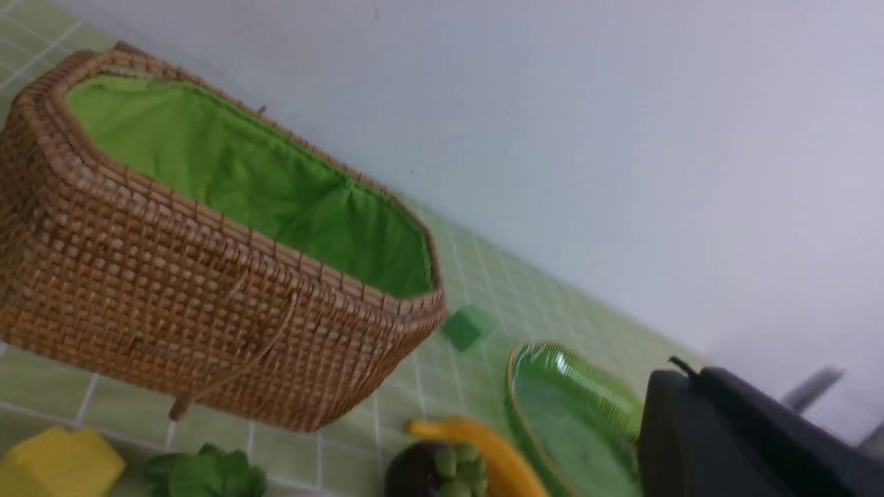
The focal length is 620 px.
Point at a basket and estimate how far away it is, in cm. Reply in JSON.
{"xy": [157, 295], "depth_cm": 32.5}
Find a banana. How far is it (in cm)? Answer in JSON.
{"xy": [452, 429], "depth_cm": 48.2}
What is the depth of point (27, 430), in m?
0.301
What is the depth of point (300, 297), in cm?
33.8
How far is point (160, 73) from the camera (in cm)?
37.7
